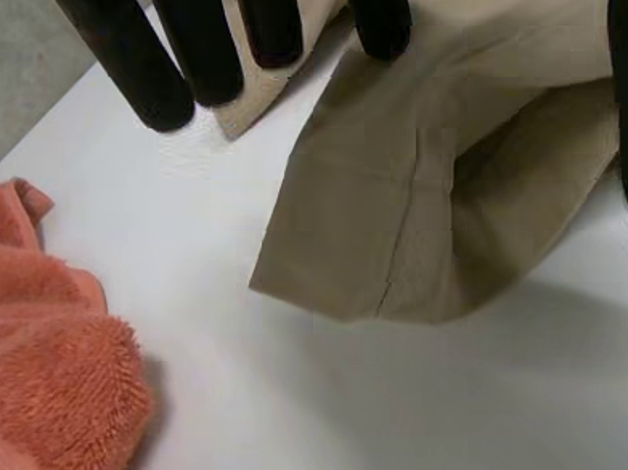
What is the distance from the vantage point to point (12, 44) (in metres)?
0.59

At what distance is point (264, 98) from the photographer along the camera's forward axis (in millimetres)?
348

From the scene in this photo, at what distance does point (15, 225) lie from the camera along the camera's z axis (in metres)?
0.40

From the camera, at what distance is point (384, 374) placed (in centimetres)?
18.7

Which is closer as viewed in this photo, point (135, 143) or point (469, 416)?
point (469, 416)

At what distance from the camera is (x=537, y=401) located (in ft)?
0.51

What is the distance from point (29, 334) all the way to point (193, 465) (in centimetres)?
7.7

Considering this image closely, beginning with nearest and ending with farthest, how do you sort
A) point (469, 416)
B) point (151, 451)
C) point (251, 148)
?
1. point (469, 416)
2. point (151, 451)
3. point (251, 148)

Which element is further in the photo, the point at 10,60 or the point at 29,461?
the point at 10,60

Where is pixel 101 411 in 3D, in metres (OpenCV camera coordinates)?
(-0.069, 0.058, 0.215)

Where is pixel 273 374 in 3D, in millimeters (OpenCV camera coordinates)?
(-13, 47, 215)

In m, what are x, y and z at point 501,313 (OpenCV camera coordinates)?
(0.053, 0.022, 0.176)

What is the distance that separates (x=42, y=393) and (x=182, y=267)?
9.4 centimetres

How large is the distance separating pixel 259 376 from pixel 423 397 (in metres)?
0.07

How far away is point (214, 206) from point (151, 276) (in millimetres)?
45

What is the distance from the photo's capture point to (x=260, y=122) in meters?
0.34

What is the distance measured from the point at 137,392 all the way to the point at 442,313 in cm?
11.0

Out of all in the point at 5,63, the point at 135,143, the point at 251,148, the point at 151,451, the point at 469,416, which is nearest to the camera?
the point at 469,416

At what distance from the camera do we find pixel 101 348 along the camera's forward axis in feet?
0.73

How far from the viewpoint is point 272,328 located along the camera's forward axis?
0.23 meters

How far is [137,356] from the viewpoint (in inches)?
9.06

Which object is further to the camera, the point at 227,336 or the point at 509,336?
the point at 227,336
